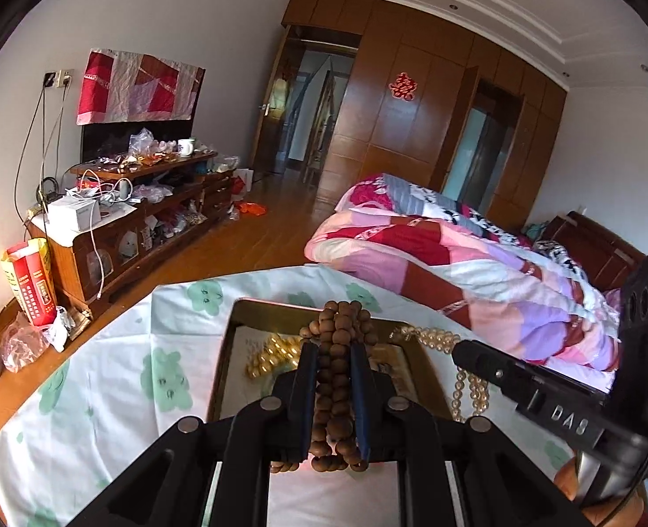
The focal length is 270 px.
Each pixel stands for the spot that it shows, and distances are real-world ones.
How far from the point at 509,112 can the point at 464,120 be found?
88.8 cm

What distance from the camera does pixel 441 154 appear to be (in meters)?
2.703

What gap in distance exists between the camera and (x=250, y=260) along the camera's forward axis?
1616mm

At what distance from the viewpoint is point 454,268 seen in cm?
73.0

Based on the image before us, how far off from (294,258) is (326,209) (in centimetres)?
135.9

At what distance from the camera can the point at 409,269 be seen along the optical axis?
0.601 metres

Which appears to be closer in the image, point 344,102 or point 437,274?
point 437,274

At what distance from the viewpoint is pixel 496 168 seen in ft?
8.696

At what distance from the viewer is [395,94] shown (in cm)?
251.3

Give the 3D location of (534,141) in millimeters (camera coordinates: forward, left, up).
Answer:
(2331, -2568, 1572)

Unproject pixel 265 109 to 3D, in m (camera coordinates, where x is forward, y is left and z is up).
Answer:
(2.743, 0.682, 1.793)

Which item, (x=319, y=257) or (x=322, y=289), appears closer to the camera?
(x=322, y=289)

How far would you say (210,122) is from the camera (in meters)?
1.913

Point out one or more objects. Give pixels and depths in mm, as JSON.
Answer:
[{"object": "brown wooden beads", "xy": [337, 330], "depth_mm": 122}]

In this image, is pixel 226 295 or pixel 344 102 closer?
pixel 226 295

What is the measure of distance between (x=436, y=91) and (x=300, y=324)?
10.425 ft

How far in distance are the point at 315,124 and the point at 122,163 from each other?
132.75 inches

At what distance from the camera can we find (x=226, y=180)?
1.839m
